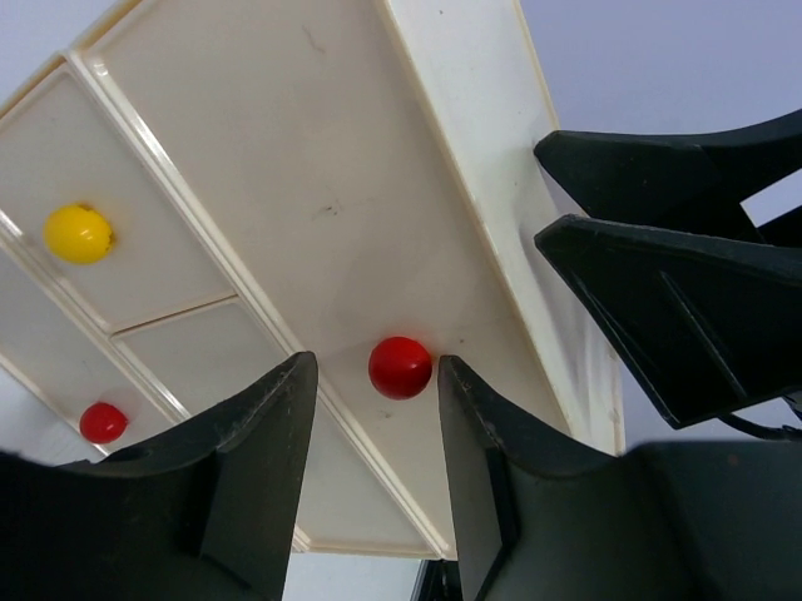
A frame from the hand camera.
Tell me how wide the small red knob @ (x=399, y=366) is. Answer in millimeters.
18 millimeters

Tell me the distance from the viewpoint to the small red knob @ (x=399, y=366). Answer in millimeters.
139 millimeters

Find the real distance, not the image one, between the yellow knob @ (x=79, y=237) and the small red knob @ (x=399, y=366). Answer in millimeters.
104 millimeters

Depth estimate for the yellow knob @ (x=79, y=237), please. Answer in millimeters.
146 millimeters

